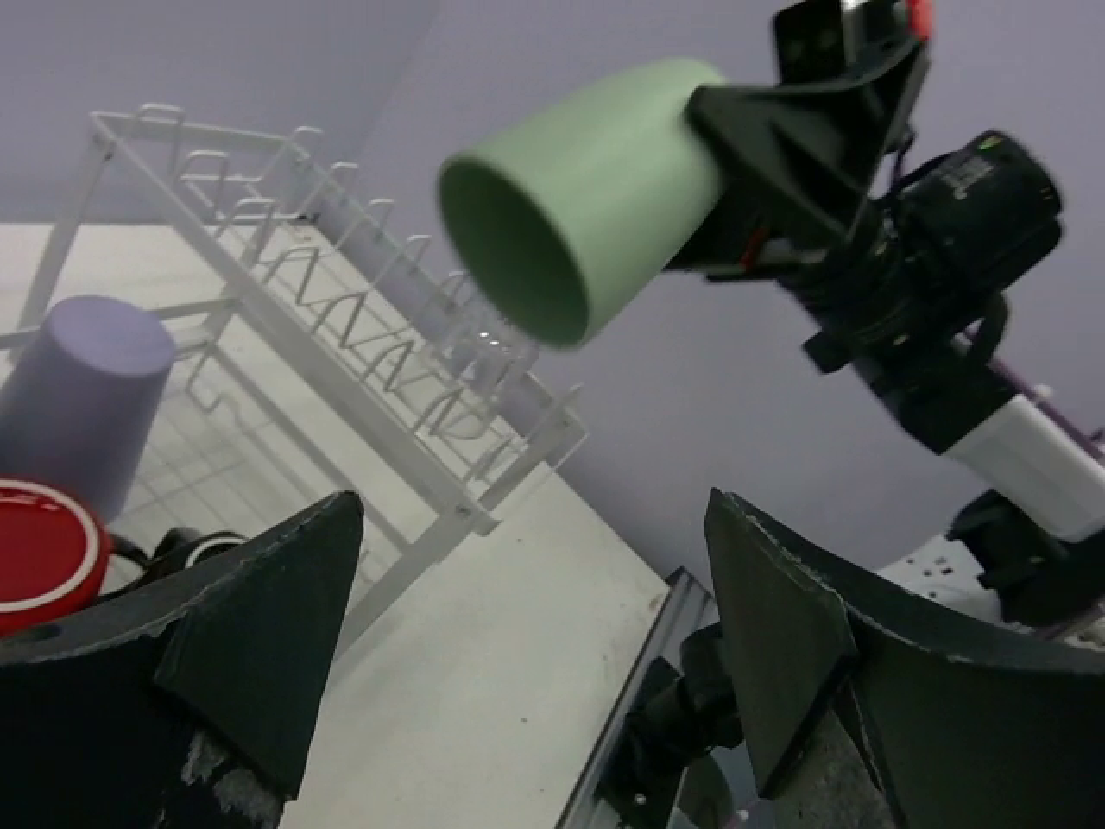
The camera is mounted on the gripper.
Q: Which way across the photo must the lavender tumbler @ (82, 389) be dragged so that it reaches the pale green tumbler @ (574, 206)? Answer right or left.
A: right
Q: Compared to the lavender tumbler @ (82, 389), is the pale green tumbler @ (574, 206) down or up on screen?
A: up
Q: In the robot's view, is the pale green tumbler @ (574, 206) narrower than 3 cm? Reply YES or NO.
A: NO
